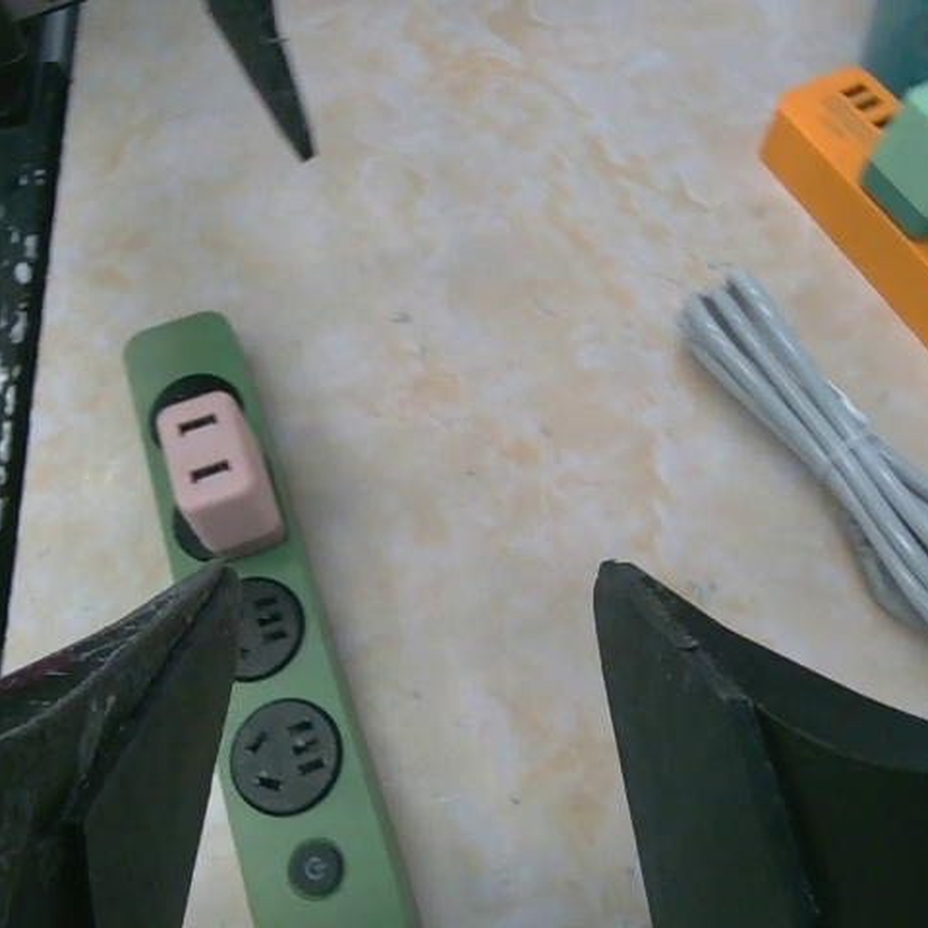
Ranking the objects by how close they appear to the image's bottom edge, closest first, does the plug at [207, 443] rank above the green power strip?
no

To hold on to the socket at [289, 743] for as long as possible while panning, which way should the camera go, right or left?
left

Annotating this image, I draw a line starting at the gripper and ending at the socket. Does it head right or left?
left

